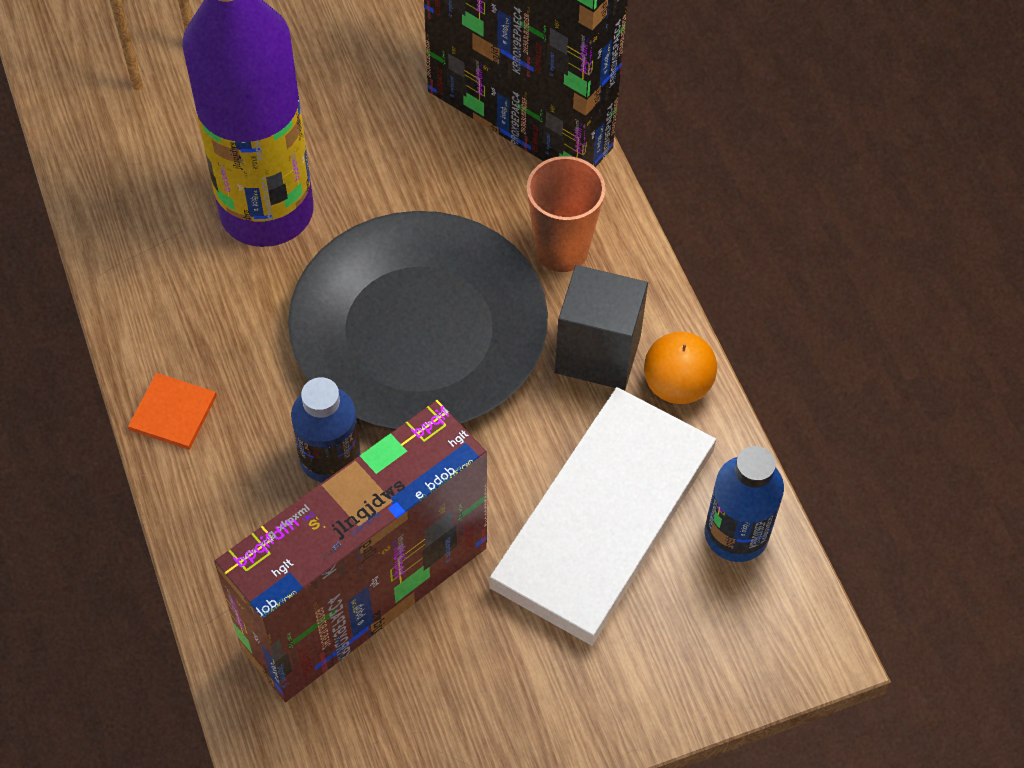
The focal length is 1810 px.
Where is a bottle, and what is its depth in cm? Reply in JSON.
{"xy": [744, 505], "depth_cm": 142.4}
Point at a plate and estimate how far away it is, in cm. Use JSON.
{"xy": [419, 316], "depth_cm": 161.6}
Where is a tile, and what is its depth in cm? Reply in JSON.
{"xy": [172, 411], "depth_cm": 156.0}
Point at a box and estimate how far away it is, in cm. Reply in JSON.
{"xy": [602, 515], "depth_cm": 149.7}
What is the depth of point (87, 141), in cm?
171.5
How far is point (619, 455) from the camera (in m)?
1.52
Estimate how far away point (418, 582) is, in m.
1.45
